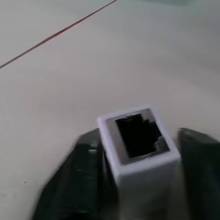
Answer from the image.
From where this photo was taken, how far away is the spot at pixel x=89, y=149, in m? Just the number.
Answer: 0.085
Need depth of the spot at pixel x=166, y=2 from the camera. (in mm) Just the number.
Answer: 187
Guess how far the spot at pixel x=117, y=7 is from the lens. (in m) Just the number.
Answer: 0.187
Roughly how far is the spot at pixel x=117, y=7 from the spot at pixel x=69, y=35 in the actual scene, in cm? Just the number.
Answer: 4.6
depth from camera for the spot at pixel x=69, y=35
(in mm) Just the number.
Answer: 168
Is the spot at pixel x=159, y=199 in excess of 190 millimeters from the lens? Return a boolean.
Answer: false
